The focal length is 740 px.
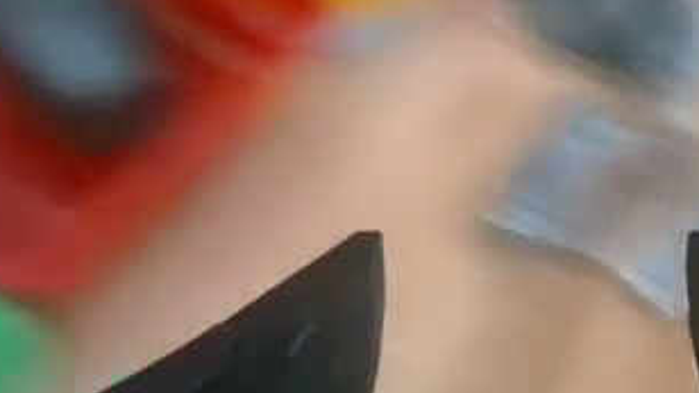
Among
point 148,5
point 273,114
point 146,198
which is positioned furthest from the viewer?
point 273,114

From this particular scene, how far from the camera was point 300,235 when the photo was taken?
238 mm

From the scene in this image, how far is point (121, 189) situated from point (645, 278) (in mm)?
175

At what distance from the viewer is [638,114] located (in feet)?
0.951

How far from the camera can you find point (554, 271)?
9.77 inches

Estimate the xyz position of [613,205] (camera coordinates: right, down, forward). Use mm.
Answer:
(99, 4, 266)

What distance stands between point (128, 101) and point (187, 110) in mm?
27

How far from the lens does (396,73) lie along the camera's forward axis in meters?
0.275

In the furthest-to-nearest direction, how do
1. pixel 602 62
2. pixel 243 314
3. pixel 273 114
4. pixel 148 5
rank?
pixel 602 62, pixel 273 114, pixel 148 5, pixel 243 314

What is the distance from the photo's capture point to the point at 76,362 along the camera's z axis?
0.210 meters

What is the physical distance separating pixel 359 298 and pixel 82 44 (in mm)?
145

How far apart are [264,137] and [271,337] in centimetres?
18.1

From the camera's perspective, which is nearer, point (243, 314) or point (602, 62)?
point (243, 314)

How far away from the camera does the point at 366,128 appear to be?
0.858 ft

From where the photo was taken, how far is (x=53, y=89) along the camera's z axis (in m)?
0.206

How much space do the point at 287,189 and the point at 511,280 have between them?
80 mm

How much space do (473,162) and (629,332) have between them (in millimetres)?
80

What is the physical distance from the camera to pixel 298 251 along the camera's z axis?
0.771 ft

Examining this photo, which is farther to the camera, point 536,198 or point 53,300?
point 536,198

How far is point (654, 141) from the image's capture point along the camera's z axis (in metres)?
0.285

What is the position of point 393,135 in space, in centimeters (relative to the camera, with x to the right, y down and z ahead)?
(1.6, -2.2, 26.2)

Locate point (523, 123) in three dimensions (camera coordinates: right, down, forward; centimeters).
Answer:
(6.7, -2.8, 27.6)

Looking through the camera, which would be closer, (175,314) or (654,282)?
(175,314)
